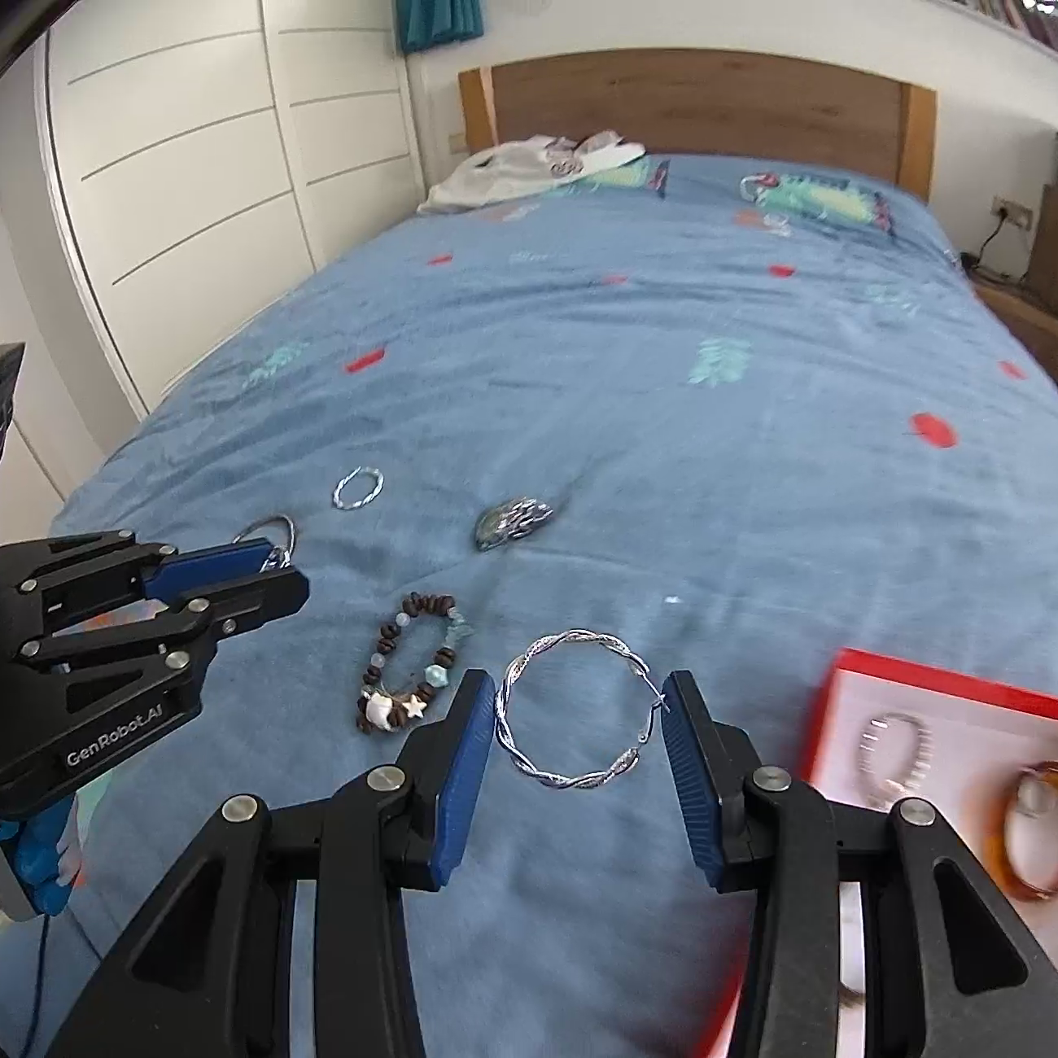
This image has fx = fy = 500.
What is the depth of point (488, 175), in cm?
107.8
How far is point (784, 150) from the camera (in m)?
1.048
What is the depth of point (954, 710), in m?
0.184
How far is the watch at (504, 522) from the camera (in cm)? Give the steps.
Actual span ≈ 5.0 cm
Opposite edges: (472, 535), (550, 506)
Apparent span = √((550 - 472)² + (535 - 506)²) = 83 px
Depth = focal length × actual span / apparent span = 500 × 5.0 / 83 = 30.1 cm
